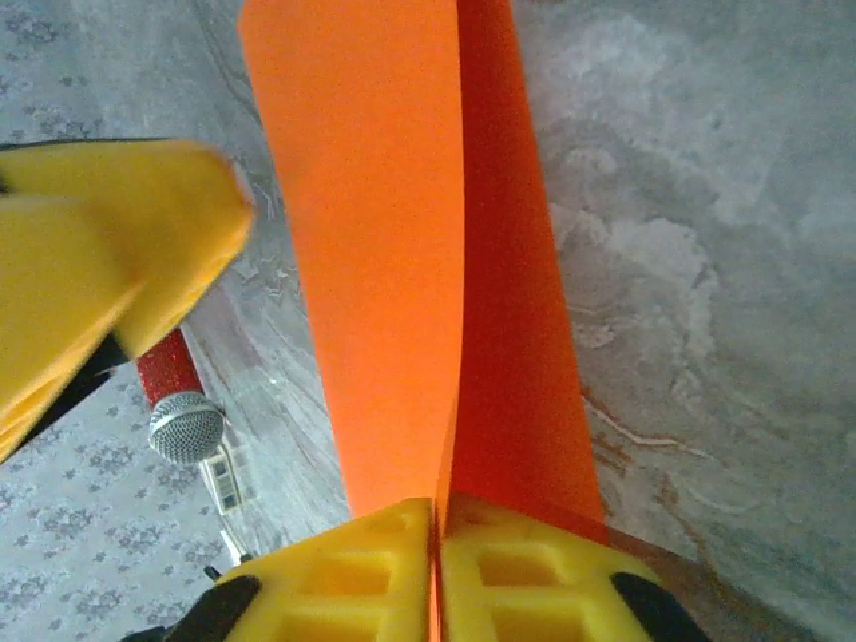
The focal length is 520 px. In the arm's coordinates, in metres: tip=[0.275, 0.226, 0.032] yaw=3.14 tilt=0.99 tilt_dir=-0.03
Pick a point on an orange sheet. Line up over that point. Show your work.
Orange sheet: at (393, 107)
Spot straight below the gripper: (470, 501)
Offset right in the image: about -0.031 m
Offset up in the image: about 0.068 m
Image right, in the arm's axes = (cos(yaw), sin(yaw)) = (cos(3.14), sin(3.14)) = (-1.000, 0.002)
Image up, in the arm's axes = (-sin(yaw), cos(yaw)) = (-0.002, -1.000)
Move = offset right * image right + offset up * image up = -0.031 * (-1.000, 0.002) + 0.068 * (-0.002, -1.000) = (0.031, -0.068) m
Goal = tip + move = (0.275, 0.226) + (0.031, -0.068) = (0.306, 0.158) m
Distance to move = sqrt(0.031^2 + (-0.068)^2) = 0.075 m
Lined up to begin with (within 0.02 m)? 0.075 >= 0.02, so no
